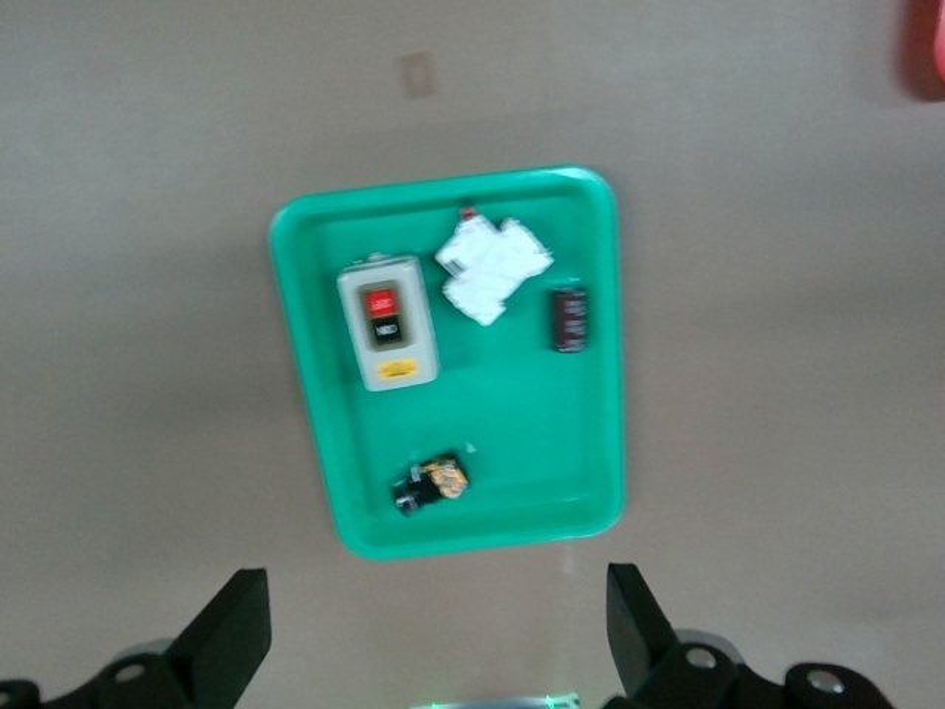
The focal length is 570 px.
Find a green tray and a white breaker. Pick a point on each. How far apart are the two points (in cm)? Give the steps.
Green tray: pixel (591, 488), depth: about 54.4 cm
White breaker: pixel (493, 269), depth: about 44.2 cm
Difference in the image plane: about 21.4 cm
Depth difference = 54.4 - 44.2 = 10.2 cm
Total distance = sqrt(difference in the image plane^2 + depth difference^2) = sqrt(21.4^2 + 10.2^2) = 23.7 cm
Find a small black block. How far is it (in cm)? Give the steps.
Pixel: (569, 319)
Edge pixels: (569, 288), (569, 352)
Size in the image = 352 - 288 = 64 px
Physical size: about 5.3 cm
Distance from the camera = focal length * physical size / size in the image = 570 * 5.3 / 64 = 47.2 cm
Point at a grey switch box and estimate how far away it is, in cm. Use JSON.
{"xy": [389, 324], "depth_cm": 43.5}
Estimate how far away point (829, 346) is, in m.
0.51
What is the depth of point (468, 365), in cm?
50.1
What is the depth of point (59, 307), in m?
0.47
